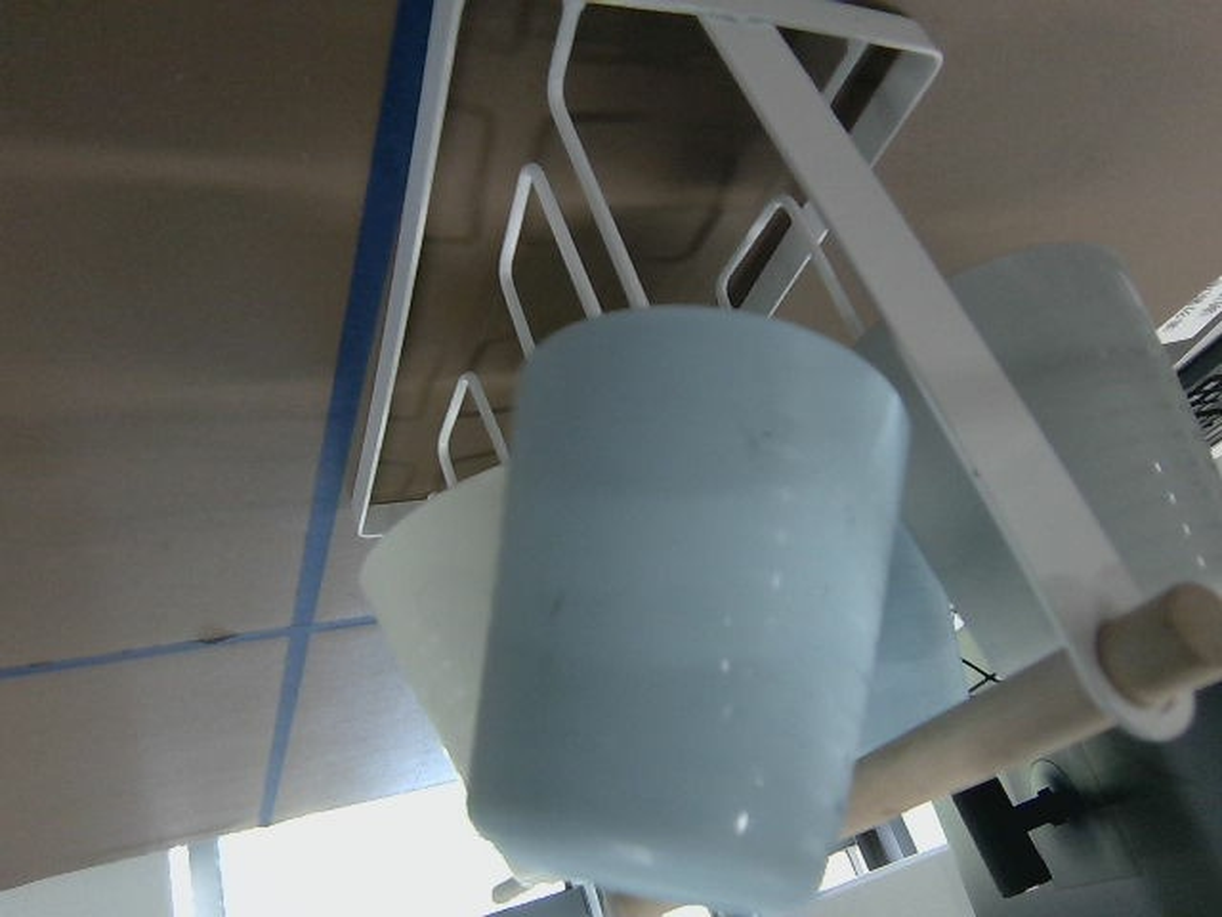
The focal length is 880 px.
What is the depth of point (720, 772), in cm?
13.1
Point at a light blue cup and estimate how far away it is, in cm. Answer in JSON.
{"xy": [707, 472], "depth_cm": 13.7}
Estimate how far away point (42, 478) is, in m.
0.280
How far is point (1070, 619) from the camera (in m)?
0.132
